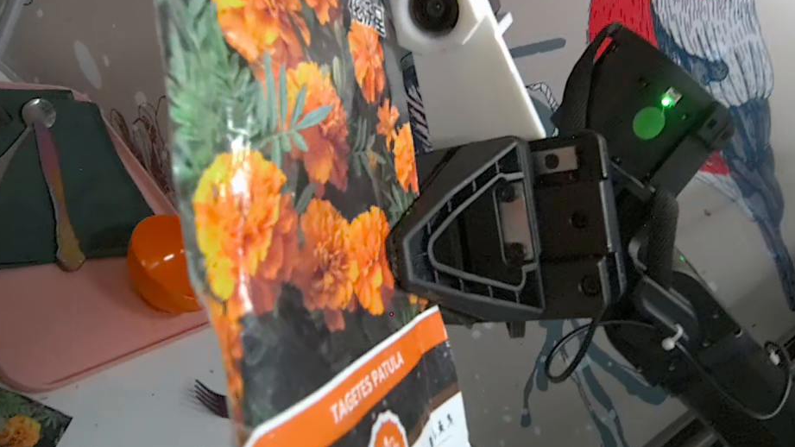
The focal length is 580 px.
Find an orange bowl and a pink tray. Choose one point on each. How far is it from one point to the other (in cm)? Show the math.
Orange bowl: at (168, 299), depth ~ 57.0 cm
Pink tray: at (59, 324), depth ~ 52.4 cm
Offset in the image plane ~ 8.2 cm
Depth offset = 57.0 - 52.4 = 4.6 cm
Total distance = sqrt(offset in the image plane**2 + depth offset**2) = sqrt(8.2**2 + 4.6**2) = 9.4 cm
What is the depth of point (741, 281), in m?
0.645
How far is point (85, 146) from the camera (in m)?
0.714
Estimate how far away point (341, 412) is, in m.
0.133
